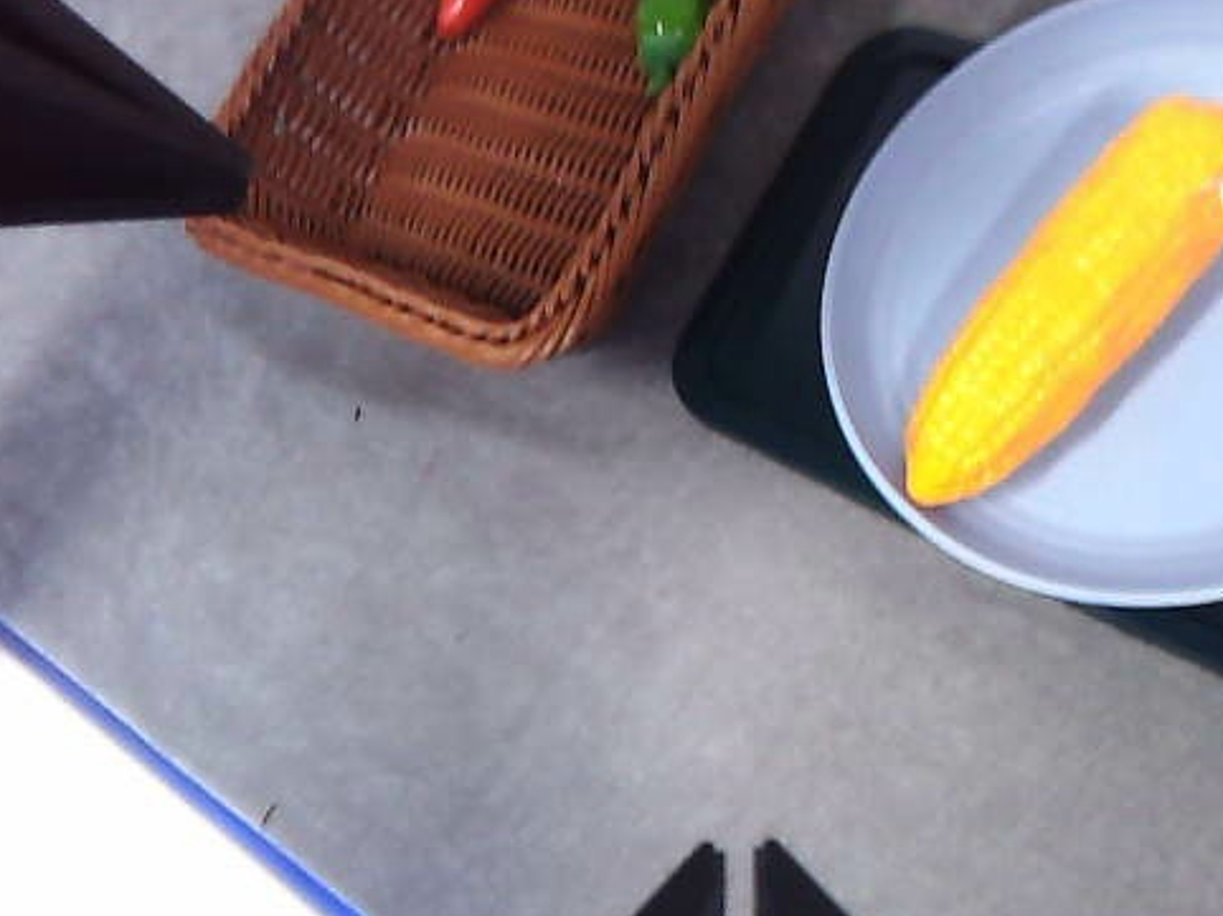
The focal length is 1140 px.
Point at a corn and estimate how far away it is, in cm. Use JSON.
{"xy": [1115, 255], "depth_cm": 32.1}
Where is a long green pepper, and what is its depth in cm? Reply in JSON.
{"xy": [658, 34], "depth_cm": 40.8}
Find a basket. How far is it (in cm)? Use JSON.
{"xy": [468, 191], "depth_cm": 46.0}
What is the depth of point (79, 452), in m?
0.507
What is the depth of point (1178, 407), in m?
0.349
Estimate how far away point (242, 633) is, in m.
0.451
